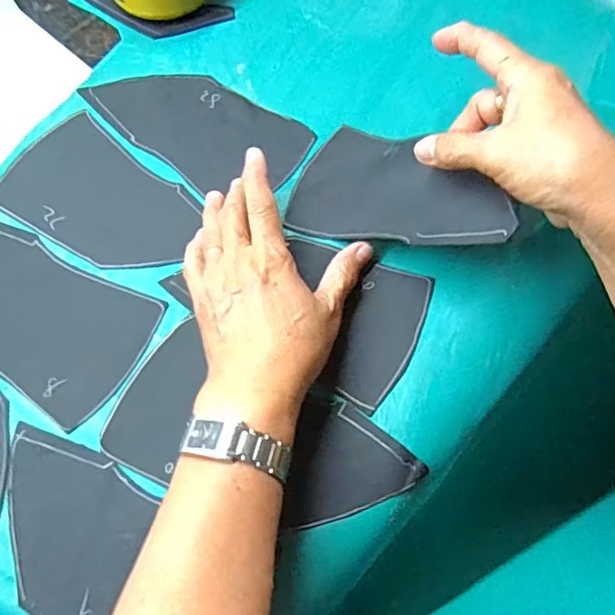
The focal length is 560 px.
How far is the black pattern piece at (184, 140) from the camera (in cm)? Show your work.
Endpoints: (88, 87), (281, 185)
True size ≈ 16.4 cm
Size in the image = √((281 − 88)² + (185 − 87)²) = 216 px
Depth = focal length × true size / size in the image = 560 × 16.4 / 216 = 42.5 cm
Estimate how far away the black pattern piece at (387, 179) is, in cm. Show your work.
Endpoints: (289, 199), (518, 217)
True size ≈ 15.1 cm
Size in the image = √((518 − 289)² + (217 − 199)²) = 230 px
Depth = focal length × true size / size in the image = 560 × 15.1 / 230 = 36.8 cm
